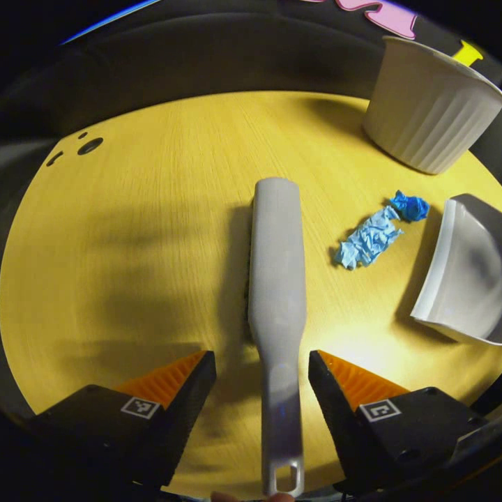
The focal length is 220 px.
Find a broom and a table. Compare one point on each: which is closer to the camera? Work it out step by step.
Broom: at (276, 279), depth ~ 12.1 cm
Table: at (112, 264), depth ~ 17.0 cm
Compare the depths: 12.1 < 17.0
Closer to the camera: broom
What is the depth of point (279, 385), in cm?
9.8
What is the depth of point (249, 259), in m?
0.181
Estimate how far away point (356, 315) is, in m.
0.170
